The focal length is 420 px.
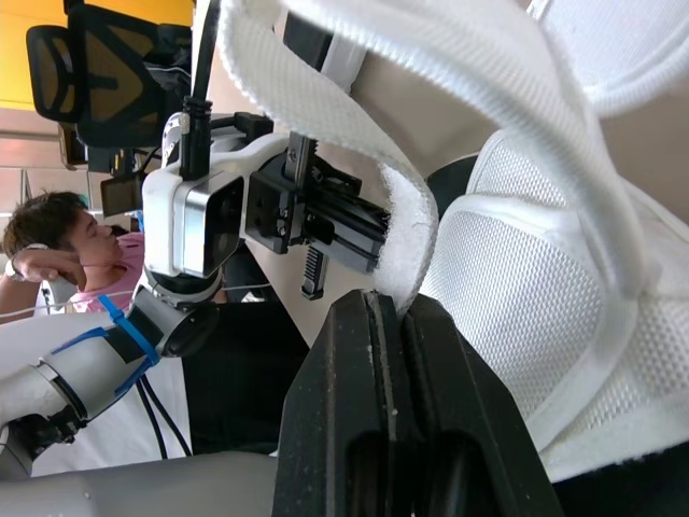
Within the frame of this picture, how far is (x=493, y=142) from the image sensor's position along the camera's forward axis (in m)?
0.154

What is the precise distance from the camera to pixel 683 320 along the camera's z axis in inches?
3.23

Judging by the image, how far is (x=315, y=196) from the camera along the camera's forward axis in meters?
0.211

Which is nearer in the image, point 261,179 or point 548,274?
point 548,274

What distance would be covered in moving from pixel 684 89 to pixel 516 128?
0.357ft

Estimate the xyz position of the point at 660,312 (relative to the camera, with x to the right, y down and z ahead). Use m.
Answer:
(0.065, 0.010, 0.084)

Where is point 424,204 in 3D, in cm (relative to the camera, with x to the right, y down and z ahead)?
(1.5, -1.1, 7.7)

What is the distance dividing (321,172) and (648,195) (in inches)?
5.70

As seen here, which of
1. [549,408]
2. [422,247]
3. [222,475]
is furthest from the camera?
[222,475]

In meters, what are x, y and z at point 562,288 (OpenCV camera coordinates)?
(0.056, 0.007, 0.106)

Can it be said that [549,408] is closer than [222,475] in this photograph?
Yes

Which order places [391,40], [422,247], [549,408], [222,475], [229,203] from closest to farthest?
[391,40] → [422,247] → [549,408] → [229,203] → [222,475]

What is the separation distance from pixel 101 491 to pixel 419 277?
291 mm

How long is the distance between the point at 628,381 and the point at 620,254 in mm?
32

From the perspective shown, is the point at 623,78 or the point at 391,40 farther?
the point at 623,78

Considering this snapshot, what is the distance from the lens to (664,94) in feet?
0.432

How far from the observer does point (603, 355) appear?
9.4 cm

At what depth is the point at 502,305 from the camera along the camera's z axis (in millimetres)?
130

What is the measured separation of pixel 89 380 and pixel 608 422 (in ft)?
1.130

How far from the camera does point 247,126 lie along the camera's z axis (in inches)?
9.68

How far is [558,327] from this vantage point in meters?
0.107

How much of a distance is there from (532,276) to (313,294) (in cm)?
16.1

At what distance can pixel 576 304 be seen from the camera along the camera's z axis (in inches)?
3.99
